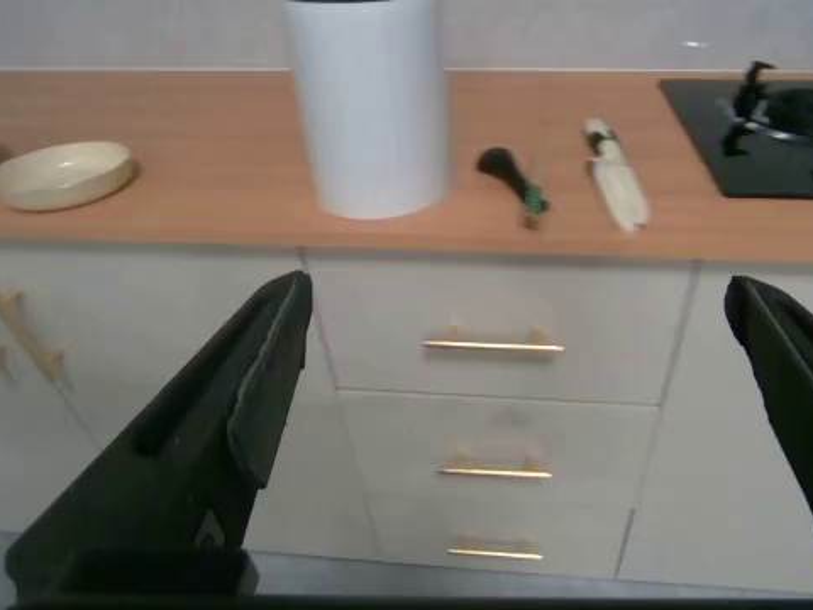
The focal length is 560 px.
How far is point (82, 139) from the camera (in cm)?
67.4
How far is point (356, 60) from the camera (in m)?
0.449
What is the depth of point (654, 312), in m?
0.563
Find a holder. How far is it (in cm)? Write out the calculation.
Position in the image: (366, 102)
Edges: (301, 112), (446, 101)
Apparent size = √((446 - 301)² + (112 - 101)²) = 145 px
Actual size ≈ 13.0 cm
Distance = focal length · actual size / apparent size = 560 · 13.0 / 145 = 50.2 cm
